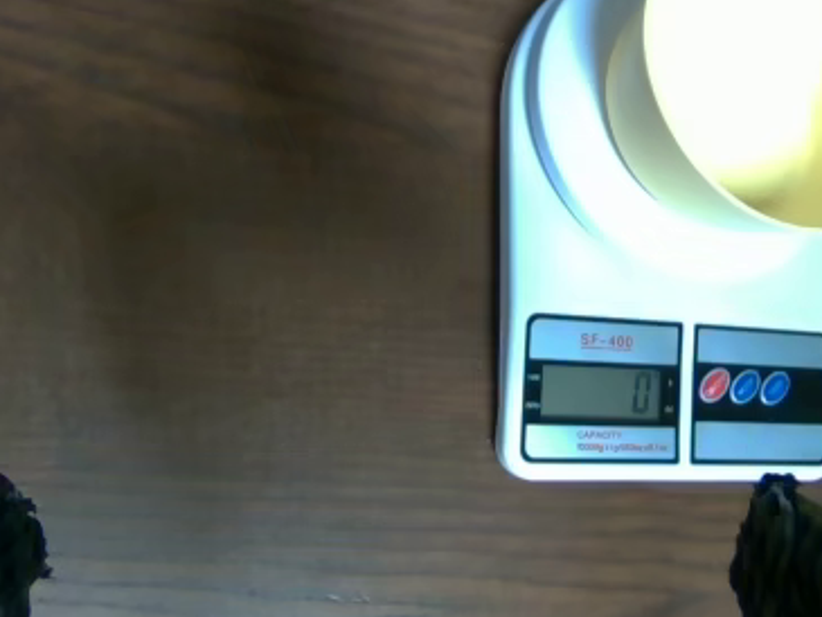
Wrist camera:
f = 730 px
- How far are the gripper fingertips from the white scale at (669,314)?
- 22.6 centimeters
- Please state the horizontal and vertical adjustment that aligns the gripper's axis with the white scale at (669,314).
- 11.0 centimeters right, then 7.0 centimeters down
